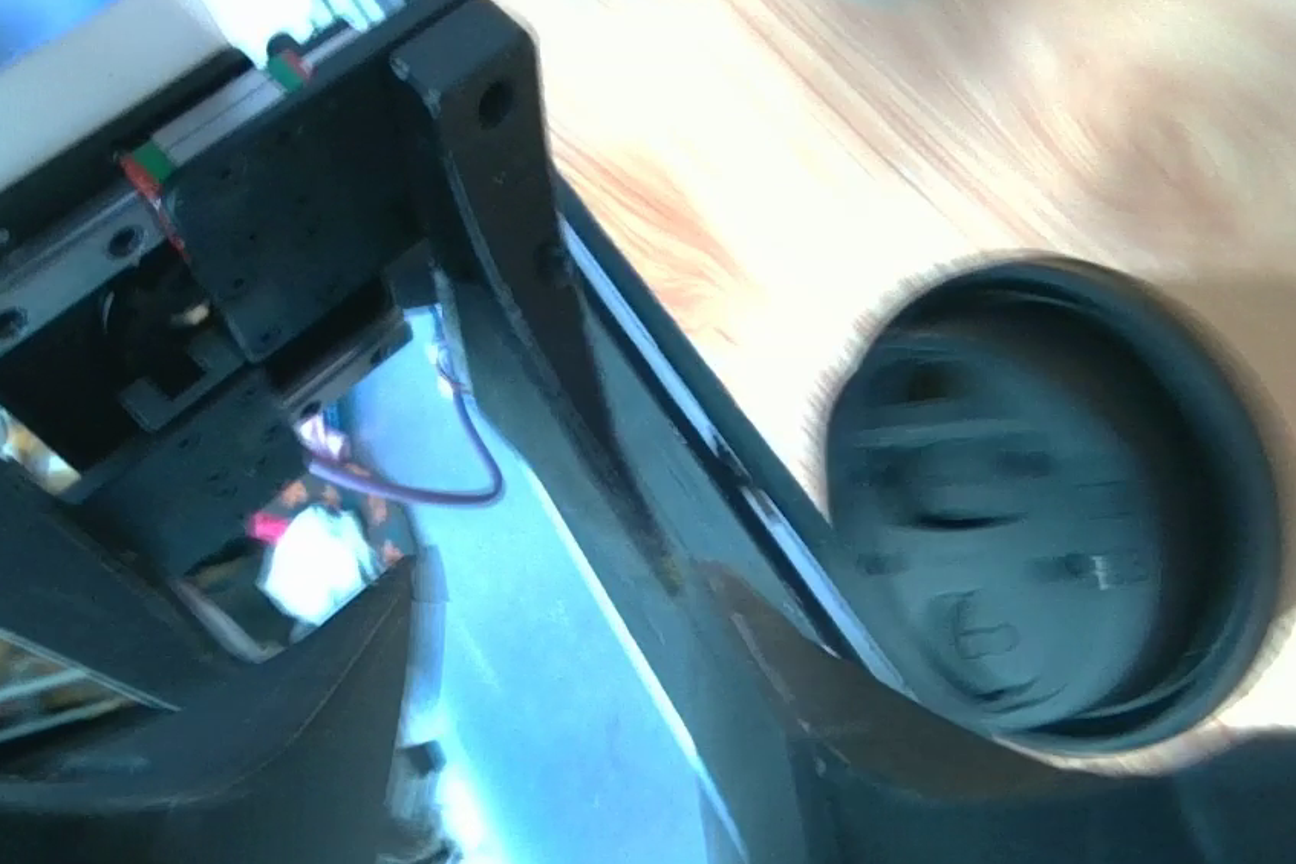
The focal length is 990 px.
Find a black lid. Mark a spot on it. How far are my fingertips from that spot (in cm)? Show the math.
Where the fingertips would meet: at (558, 578), depth ≈ 14.9 cm
Black lid: at (1047, 462), depth ≈ 15.5 cm
Ahead = object depth − fingertip depth = 15.5 − 14.9 = 0.6 cm
Right of the fingertips ≈ 7.7 cm
Down from the fingertips ≈ -1.7 cm
Distance = √(ahead² + right² + down²) = √(0.6² + 7.7² + (-1.7)²) = 7.9 cm
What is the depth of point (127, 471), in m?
0.171
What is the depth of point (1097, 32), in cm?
23.2
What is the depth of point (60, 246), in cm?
14.1
